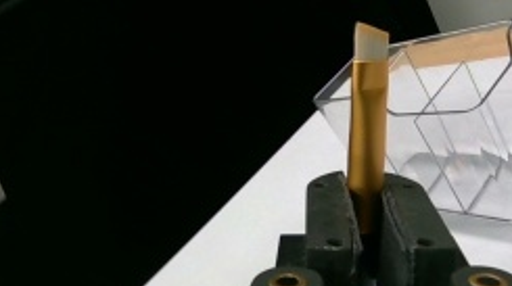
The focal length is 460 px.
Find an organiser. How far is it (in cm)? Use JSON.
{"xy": [473, 145], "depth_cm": 24.5}
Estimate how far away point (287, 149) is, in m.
0.54
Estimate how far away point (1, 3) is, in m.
0.94
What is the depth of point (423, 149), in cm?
27.4
